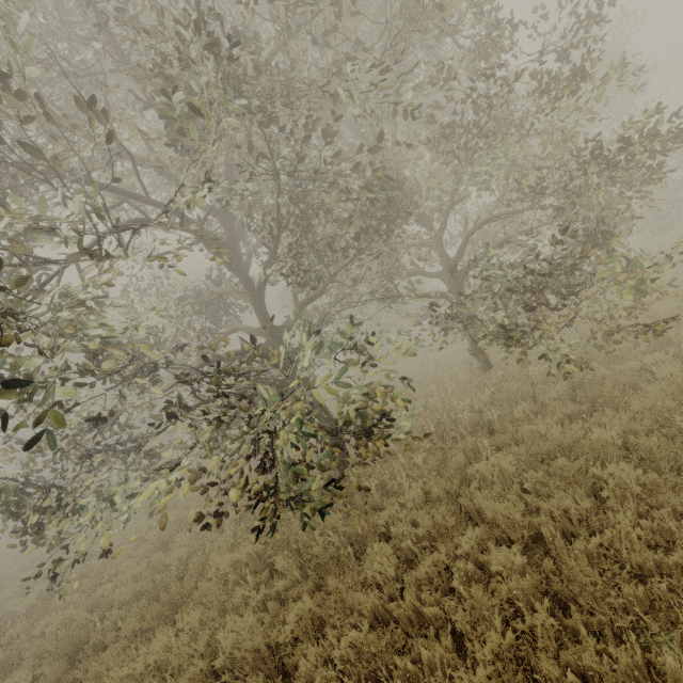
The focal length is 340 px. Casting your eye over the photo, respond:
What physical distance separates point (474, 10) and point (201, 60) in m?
5.45

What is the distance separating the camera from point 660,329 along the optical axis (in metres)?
5.85

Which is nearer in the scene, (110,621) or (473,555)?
(473,555)

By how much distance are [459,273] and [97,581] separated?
14.1 meters

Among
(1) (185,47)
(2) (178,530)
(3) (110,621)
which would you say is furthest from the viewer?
(2) (178,530)

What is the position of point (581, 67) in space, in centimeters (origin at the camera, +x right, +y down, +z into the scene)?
(440, -503, 628)

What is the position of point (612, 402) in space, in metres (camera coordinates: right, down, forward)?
(5.13, 1.16, 6.48)

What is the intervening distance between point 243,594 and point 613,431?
6.99 metres

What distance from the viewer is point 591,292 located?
579cm

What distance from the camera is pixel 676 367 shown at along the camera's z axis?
6117 mm

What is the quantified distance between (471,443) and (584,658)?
4262 millimetres

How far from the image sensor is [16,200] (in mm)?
4117

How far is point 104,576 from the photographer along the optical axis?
9961 mm

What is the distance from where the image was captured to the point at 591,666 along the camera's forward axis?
2887mm

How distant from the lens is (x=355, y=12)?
5.80 m

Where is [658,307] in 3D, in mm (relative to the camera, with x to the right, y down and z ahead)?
(9115, -965, 9805)

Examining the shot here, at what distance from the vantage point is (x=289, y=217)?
7715 millimetres

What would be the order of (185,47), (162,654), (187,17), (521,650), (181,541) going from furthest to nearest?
(181,541), (162,654), (185,47), (187,17), (521,650)

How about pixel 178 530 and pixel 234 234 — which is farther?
pixel 178 530

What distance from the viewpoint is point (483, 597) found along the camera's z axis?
3.71 metres

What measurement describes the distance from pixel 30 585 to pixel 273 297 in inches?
1133

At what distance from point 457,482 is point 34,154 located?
7651 mm
